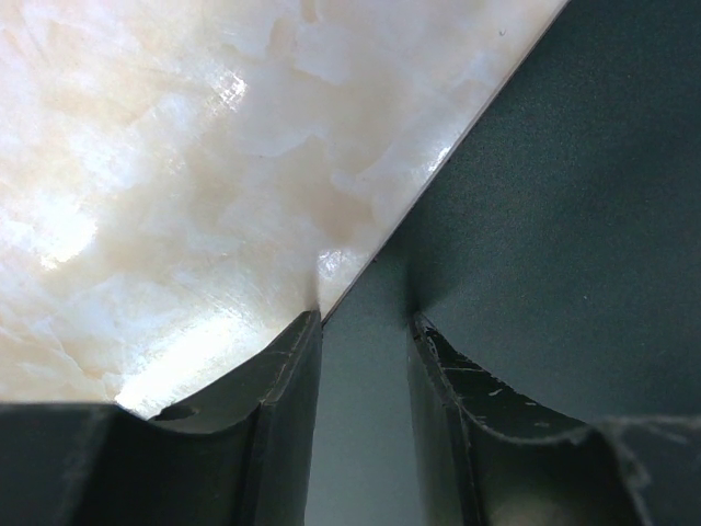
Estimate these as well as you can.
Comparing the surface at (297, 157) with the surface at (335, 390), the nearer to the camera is the surface at (297, 157).
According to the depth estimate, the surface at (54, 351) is 6.1 inches from the camera.
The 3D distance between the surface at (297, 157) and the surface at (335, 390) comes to 3.5 inches.
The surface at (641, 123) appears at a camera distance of 4.6 inches.
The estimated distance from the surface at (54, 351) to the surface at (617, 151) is 7.0 inches.
